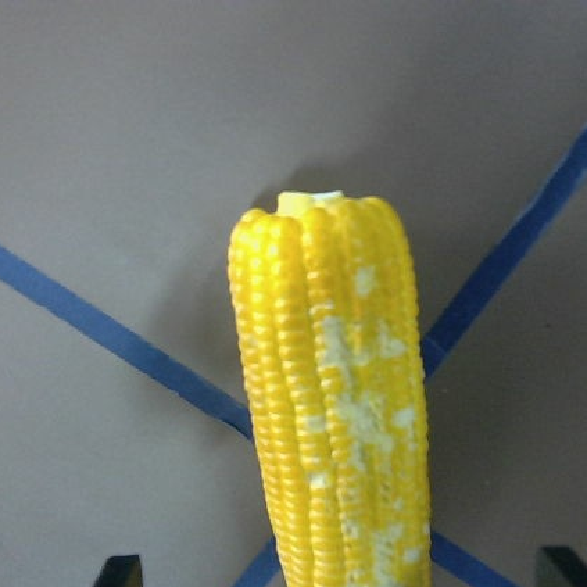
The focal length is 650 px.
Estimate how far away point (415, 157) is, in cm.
20.9
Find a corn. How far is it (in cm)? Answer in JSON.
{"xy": [318, 269], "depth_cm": 16.7}
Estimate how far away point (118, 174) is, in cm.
20.8
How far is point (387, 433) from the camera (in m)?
0.179
